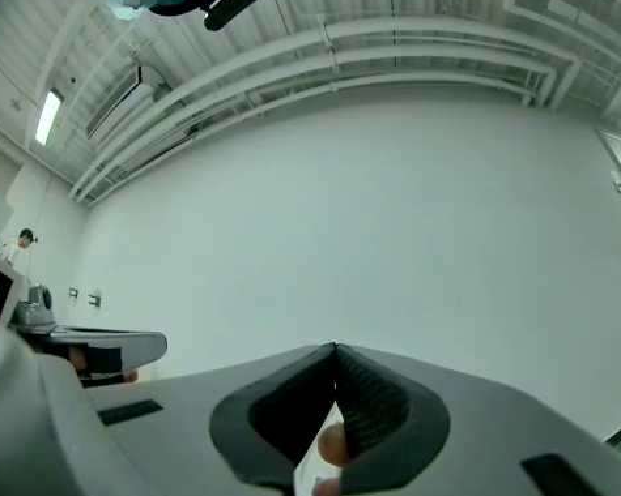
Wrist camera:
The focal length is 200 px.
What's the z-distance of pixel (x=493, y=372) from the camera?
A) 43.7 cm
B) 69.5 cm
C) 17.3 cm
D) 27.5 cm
A) 43.7 cm
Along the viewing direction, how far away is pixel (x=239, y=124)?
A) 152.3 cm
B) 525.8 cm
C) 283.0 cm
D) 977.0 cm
A) 152.3 cm
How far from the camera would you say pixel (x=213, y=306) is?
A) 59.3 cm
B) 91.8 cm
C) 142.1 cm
B) 91.8 cm
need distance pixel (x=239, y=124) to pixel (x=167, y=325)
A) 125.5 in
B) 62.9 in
B) 62.9 in
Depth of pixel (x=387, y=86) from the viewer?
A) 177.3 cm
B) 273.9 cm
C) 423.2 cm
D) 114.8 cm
D) 114.8 cm
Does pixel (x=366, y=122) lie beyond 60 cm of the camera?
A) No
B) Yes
B) Yes
